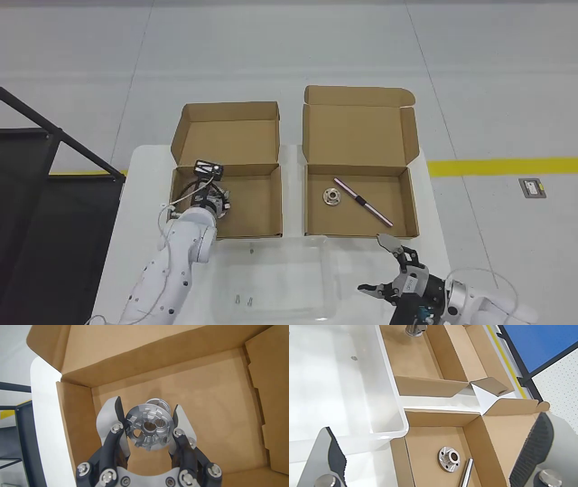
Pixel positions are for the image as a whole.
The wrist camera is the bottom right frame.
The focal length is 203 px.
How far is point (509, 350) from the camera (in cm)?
246.8
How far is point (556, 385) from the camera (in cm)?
207.2
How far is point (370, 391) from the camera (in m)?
0.366
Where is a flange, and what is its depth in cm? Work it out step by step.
Position in the image: (449, 460)
Edge pixels: (449, 447), (449, 472)
Size in pixels = 472 - 447 = 25 px
Physical size ≈ 5.1 cm
Distance from the camera = focal length × physical size / size in pixels = 203 × 5.1 / 25 = 41.4 cm
